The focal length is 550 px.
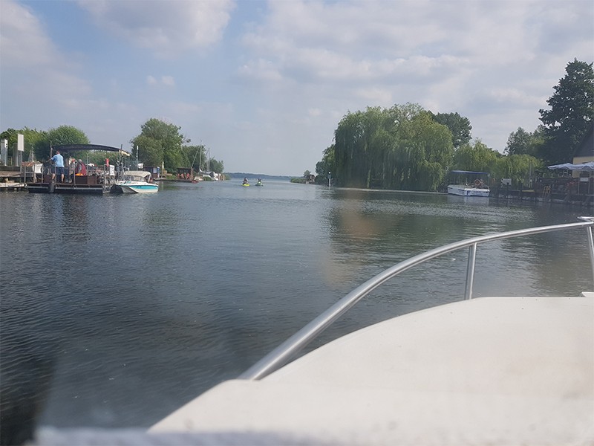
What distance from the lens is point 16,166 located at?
43.4 meters

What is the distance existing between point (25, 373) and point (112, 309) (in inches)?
89.6

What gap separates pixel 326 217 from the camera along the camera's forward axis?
2388cm

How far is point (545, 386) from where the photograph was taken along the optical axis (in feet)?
8.74

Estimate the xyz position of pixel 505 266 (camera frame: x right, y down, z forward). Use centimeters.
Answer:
(468, 98, 1225)

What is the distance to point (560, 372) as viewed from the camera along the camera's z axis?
2.85 metres

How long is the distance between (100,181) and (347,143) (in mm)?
27218

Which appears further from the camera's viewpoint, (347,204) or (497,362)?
(347,204)

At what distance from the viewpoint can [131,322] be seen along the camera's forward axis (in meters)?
6.98

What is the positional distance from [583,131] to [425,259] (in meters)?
53.4

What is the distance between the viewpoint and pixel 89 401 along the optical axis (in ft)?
15.6

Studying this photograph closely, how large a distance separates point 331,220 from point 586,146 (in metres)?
33.3

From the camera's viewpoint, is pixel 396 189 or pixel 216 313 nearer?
pixel 216 313

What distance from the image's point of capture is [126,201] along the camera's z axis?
3028cm

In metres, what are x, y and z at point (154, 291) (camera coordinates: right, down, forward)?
(-2.26, 1.09, 8.67)

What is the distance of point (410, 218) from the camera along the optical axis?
79.6 feet

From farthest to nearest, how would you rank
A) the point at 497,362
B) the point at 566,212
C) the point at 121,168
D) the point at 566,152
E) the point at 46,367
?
the point at 566,152 → the point at 121,168 → the point at 566,212 → the point at 46,367 → the point at 497,362

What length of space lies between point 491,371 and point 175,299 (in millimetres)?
6180

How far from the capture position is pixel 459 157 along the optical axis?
63.5 meters

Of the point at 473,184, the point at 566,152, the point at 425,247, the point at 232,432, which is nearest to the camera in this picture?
the point at 232,432

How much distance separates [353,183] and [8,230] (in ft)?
152

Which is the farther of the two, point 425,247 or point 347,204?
point 347,204

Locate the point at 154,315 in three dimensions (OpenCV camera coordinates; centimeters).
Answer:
(-192, 125, 735)
